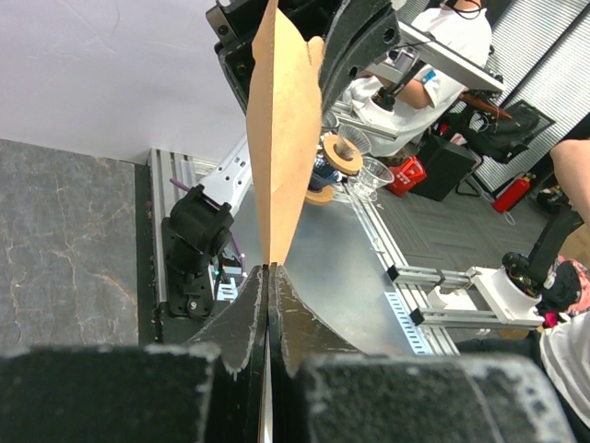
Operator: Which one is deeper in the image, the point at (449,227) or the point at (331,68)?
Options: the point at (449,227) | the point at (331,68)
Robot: the point at (449,227)
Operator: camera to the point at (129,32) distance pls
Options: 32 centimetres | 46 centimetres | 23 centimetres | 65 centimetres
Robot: 65 centimetres
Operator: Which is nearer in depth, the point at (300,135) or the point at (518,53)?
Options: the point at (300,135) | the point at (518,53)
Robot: the point at (300,135)
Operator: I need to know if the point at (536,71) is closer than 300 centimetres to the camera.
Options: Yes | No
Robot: No
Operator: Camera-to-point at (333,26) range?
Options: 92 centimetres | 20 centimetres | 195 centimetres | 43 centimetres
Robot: 20 centimetres
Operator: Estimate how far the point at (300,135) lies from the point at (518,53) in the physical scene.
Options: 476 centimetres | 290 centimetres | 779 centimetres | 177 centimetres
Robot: 476 centimetres
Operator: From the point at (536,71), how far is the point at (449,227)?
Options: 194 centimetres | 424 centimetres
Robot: 194 centimetres
